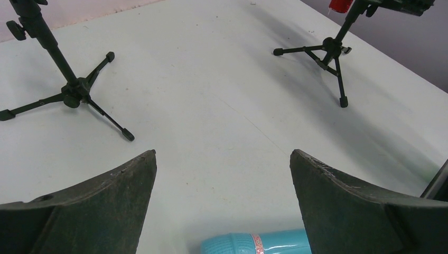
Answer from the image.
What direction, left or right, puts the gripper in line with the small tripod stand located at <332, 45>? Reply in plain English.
Going by the photo, right.
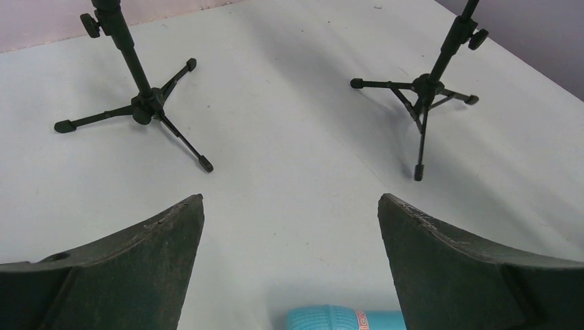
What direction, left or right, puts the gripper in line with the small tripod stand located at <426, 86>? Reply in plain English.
Going by the photo, right.
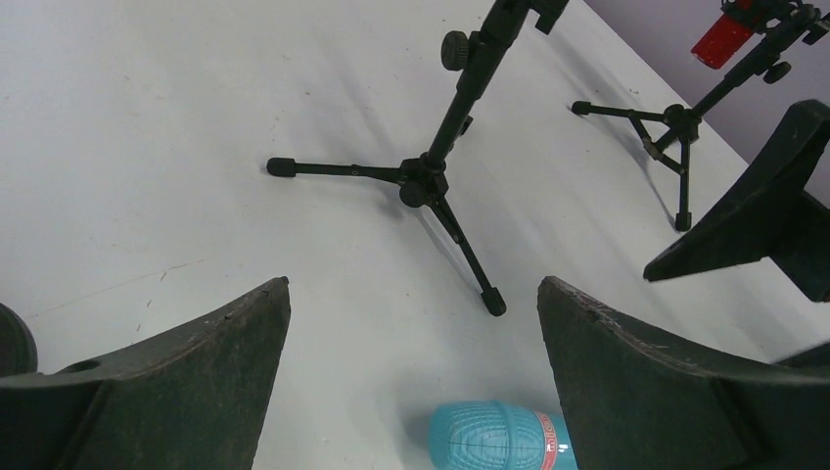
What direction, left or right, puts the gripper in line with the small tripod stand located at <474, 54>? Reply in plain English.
Going by the photo, right.
